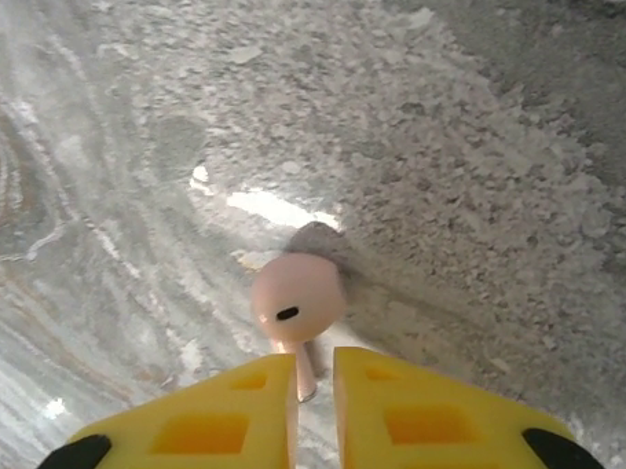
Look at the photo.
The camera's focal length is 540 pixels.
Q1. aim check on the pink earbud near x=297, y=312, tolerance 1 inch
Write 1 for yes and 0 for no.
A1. 1

